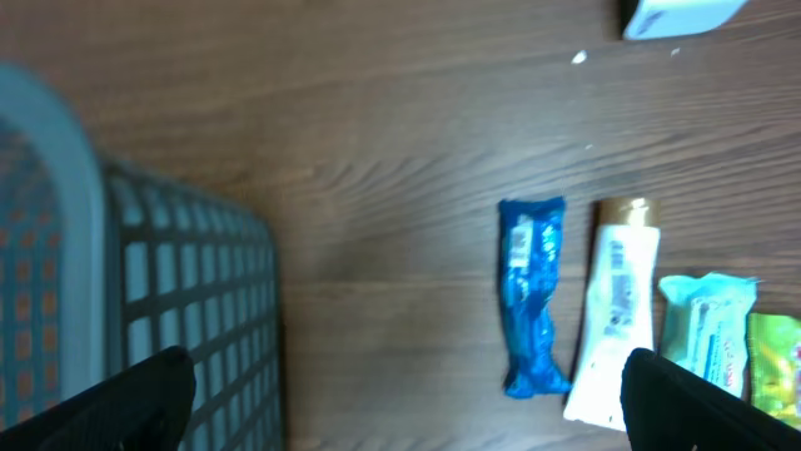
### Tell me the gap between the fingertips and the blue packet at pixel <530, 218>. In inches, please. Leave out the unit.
12.2

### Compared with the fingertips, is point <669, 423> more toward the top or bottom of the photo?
bottom

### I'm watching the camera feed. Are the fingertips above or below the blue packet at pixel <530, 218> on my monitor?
below

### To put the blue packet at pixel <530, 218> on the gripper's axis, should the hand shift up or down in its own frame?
down

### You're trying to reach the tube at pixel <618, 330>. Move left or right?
right

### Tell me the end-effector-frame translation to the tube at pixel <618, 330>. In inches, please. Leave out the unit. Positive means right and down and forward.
(7.5, 6.5, 8.2)

